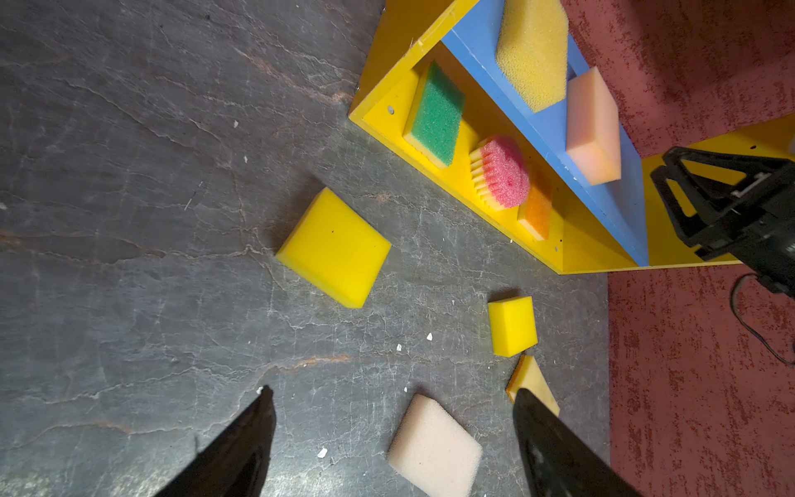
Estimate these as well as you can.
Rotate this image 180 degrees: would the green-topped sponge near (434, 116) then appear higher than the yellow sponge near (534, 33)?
yes
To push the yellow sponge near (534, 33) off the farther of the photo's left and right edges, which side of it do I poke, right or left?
right
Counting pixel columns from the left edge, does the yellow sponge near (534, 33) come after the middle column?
yes
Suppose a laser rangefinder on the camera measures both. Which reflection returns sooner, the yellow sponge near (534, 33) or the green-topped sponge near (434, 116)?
the yellow sponge
